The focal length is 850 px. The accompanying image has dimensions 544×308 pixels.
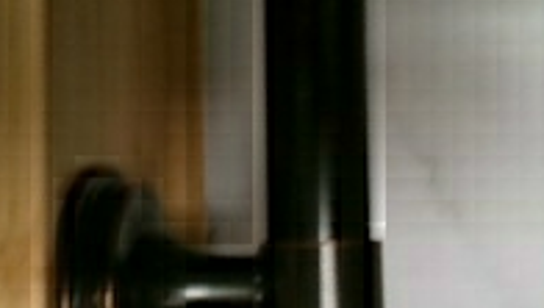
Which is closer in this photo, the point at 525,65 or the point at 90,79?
the point at 90,79

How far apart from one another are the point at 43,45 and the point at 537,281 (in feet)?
0.548

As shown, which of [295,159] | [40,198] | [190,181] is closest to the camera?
[40,198]

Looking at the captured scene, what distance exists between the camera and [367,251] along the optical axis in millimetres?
167

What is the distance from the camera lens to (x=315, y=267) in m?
0.164

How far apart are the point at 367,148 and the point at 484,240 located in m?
0.092

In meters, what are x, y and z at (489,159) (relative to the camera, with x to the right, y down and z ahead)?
(0.063, 0.002, 0.251)

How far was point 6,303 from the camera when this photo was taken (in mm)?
132

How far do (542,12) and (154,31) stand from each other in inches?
4.49

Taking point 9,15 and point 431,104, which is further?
point 431,104

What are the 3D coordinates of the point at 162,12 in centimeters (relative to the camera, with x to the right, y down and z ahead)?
(-2.9, -3.7, 22.5)

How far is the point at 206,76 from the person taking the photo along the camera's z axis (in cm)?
26.1

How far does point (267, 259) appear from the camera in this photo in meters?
0.168

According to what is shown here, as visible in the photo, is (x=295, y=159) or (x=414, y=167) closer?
(x=295, y=159)

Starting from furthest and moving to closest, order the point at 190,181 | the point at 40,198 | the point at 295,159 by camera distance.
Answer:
the point at 190,181
the point at 295,159
the point at 40,198

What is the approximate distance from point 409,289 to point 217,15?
10.1 centimetres

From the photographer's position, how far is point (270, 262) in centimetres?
16.7

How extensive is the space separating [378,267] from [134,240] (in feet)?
0.159

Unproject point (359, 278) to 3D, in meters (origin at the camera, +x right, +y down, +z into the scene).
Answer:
(0.017, 0.024, 0.166)

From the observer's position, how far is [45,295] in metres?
0.132

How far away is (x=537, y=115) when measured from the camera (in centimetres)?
25.0

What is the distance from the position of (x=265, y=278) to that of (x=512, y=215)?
108 millimetres

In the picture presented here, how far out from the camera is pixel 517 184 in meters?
0.249
